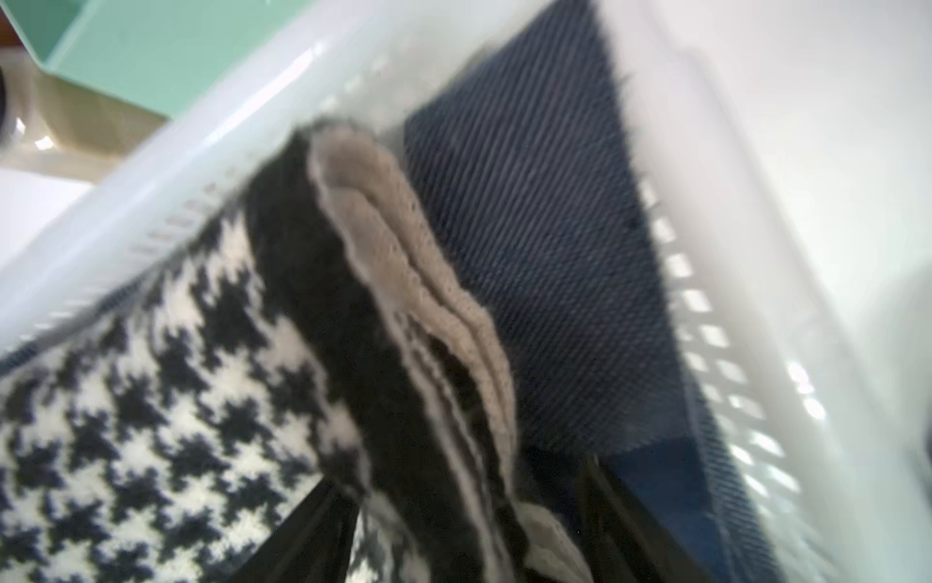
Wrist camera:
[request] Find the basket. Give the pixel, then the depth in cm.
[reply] (x=731, y=313), 8.1 centimetres
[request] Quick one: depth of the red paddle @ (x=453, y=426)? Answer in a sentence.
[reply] The camera can't see the red paddle from here.
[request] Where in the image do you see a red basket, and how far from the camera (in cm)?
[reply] I can't tell, because I don't see any red basket.
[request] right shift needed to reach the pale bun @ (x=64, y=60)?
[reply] No pale bun in view, so I can't say.
